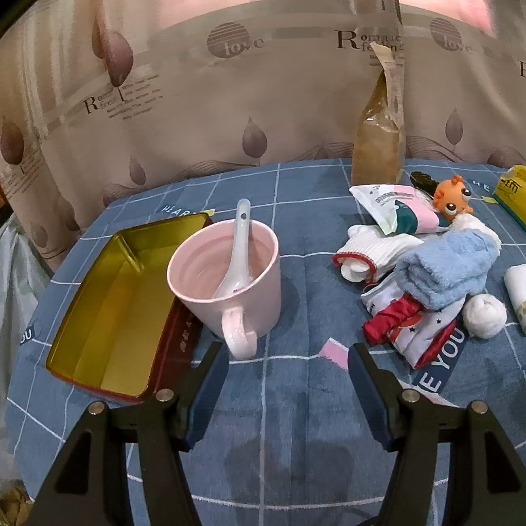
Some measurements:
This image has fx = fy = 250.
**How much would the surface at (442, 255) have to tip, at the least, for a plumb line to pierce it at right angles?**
Roughly 8 degrees

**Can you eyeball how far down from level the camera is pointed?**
Roughly 43 degrees

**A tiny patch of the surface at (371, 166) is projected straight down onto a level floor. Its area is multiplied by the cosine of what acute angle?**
Roughly 90 degrees

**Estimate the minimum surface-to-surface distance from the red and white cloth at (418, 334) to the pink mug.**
Roughly 6.9cm

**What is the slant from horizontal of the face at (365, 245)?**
Roughly 21 degrees

